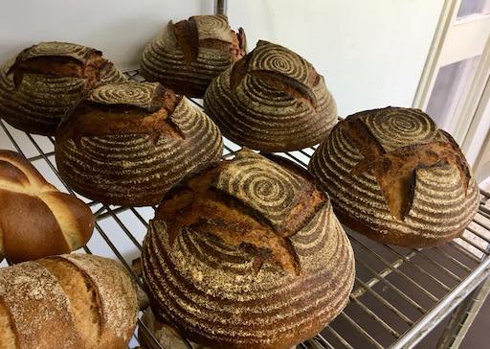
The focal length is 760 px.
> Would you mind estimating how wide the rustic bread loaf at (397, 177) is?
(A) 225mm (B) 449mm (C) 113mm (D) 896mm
A
